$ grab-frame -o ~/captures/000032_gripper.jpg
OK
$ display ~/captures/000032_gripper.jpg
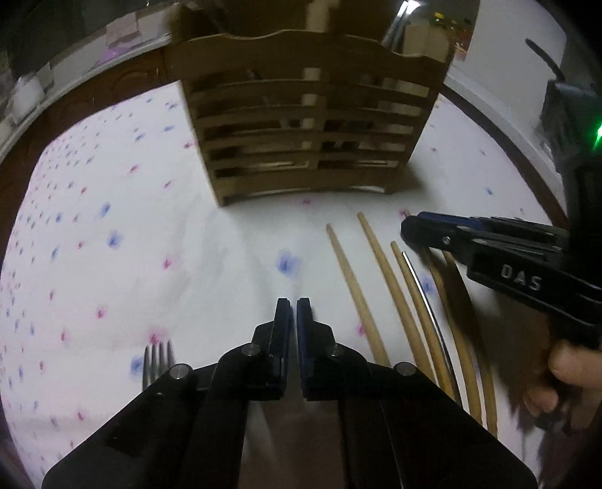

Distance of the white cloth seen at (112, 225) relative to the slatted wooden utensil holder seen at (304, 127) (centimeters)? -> 16.4 centimetres.
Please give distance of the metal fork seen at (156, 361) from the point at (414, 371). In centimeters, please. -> 12.8 centimetres.
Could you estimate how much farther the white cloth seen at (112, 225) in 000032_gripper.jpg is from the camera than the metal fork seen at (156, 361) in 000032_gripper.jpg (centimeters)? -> 4.4 centimetres.
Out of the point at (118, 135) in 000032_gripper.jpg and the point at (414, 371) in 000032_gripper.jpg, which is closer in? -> The point at (414, 371) in 000032_gripper.jpg.
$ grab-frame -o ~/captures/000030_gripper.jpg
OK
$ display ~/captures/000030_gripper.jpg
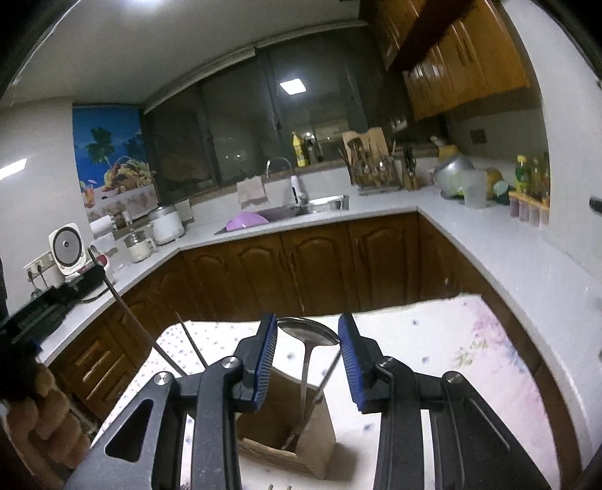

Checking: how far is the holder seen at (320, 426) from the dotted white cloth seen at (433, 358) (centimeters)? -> 24.9 centimetres.
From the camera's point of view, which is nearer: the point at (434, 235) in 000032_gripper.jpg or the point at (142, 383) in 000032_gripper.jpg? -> The point at (142, 383) in 000032_gripper.jpg.
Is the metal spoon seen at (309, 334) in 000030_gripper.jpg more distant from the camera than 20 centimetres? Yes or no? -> No.
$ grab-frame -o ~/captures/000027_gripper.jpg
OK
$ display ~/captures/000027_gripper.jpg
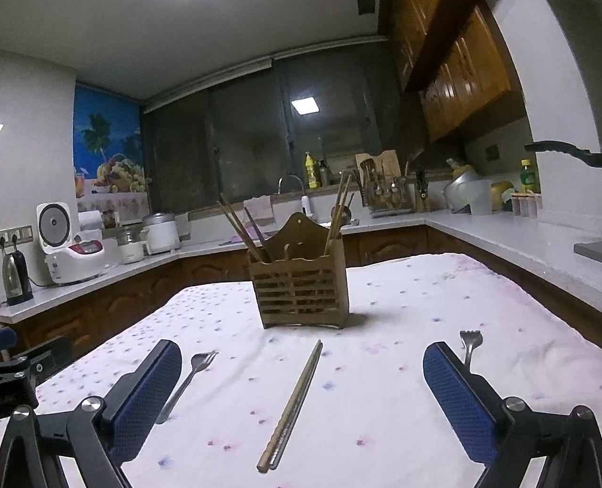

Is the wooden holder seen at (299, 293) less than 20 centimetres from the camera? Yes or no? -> No.
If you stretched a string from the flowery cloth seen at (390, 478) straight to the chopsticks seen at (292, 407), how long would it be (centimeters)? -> 13.0 centimetres.
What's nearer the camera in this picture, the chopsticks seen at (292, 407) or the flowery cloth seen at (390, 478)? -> The flowery cloth.
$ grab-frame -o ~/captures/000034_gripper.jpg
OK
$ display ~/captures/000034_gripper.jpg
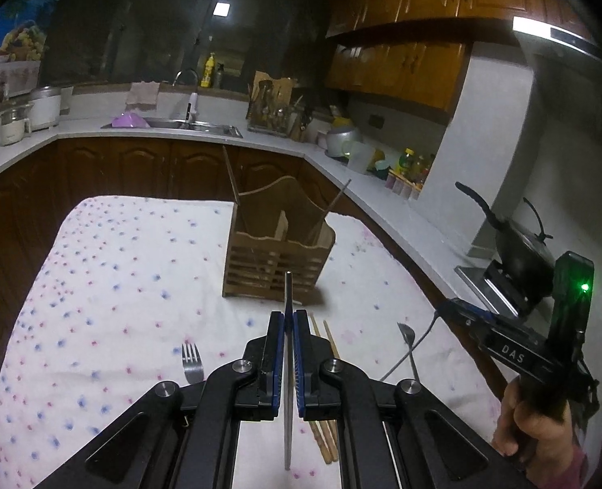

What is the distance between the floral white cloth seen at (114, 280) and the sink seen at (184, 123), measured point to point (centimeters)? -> 139.8 centimetres.
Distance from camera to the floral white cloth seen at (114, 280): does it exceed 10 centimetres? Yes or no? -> Yes.
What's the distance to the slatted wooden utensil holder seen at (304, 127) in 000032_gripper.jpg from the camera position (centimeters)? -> 11.8 centimetres.
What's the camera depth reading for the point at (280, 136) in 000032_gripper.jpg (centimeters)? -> 12.1 centimetres.
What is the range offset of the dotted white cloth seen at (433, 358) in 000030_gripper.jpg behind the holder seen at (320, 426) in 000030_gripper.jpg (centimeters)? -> 14.6 centimetres.
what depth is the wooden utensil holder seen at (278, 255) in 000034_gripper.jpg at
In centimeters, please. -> 34.7 centimetres.
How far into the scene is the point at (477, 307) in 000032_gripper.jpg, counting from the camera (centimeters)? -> 12.7 centimetres.
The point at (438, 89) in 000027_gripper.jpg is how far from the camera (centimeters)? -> 140.8 centimetres.
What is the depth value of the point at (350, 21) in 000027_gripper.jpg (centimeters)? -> 168.2 centimetres.
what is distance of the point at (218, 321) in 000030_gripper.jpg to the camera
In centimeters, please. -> 156.3 centimetres.
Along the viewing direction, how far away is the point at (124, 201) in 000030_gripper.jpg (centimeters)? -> 152.9 centimetres.
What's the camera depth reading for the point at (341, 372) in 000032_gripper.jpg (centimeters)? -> 6.5 centimetres.
